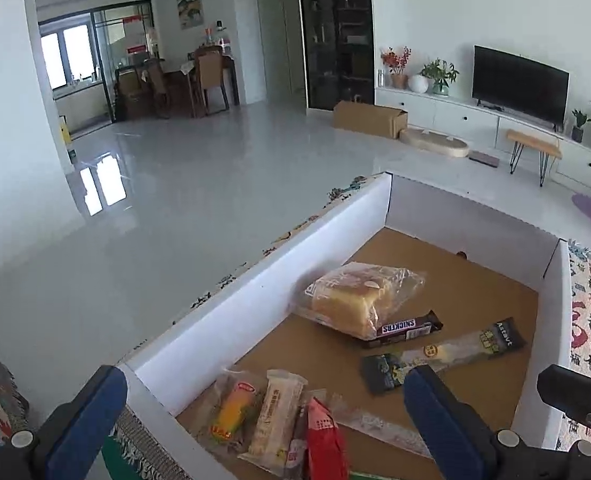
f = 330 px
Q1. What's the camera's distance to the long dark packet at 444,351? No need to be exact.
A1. 298 millimeters

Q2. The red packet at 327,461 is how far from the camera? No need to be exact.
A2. 198 millimeters

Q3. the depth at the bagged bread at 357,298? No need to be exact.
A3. 303 millimeters

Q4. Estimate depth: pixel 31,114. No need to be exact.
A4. 1168 millimeters

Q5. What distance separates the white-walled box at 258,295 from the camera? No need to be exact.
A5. 304 millimeters

